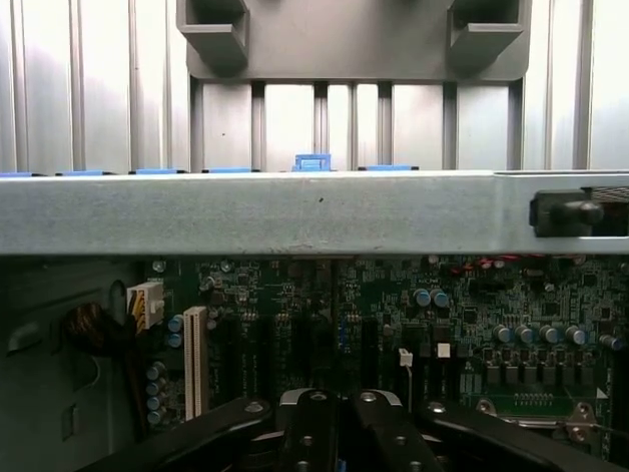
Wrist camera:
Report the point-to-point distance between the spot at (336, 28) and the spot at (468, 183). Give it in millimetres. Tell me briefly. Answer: Approximately 200 mm.
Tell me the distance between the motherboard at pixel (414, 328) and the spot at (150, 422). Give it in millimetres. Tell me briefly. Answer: Looks like 168 mm.
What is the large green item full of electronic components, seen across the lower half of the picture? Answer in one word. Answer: Motherboard
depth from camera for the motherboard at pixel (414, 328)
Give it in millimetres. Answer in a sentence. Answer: It's 227 mm away.
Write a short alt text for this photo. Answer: Robot gripper inside an open computer case
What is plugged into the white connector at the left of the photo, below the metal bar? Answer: A bundle of wires
